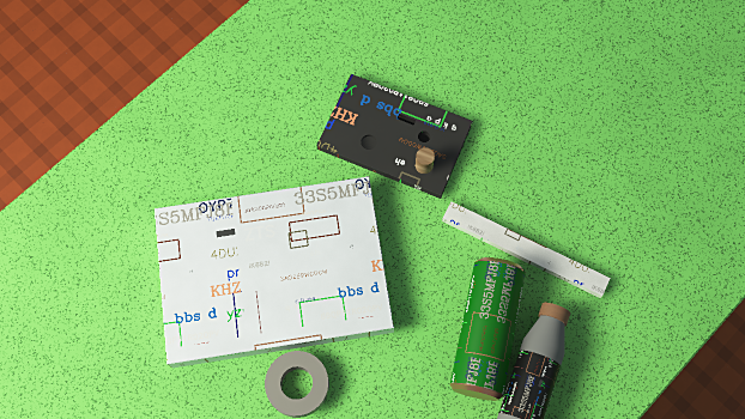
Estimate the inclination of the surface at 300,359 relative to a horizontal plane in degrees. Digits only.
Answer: 1
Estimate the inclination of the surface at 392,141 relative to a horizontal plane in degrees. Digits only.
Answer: 0
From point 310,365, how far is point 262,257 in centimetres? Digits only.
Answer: 12.0
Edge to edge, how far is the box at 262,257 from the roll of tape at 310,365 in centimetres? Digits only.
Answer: 0.6
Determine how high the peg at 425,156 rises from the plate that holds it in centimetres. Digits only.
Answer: 2.9
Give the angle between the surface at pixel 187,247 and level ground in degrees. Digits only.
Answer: 0
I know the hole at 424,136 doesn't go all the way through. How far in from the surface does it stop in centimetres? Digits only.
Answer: 1.1
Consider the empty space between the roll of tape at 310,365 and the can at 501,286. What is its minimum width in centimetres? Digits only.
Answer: 12.0
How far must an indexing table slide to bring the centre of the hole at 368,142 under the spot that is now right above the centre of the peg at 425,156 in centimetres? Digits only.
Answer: 6.6
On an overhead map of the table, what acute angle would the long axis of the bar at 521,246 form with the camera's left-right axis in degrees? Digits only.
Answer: 27
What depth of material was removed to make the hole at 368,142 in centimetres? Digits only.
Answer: 0.5
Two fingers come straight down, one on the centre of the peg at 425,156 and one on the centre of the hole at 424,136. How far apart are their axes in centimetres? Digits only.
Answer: 3.3
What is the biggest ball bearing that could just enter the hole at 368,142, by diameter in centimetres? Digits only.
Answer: 1.7
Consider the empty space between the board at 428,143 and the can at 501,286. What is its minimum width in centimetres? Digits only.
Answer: 8.3
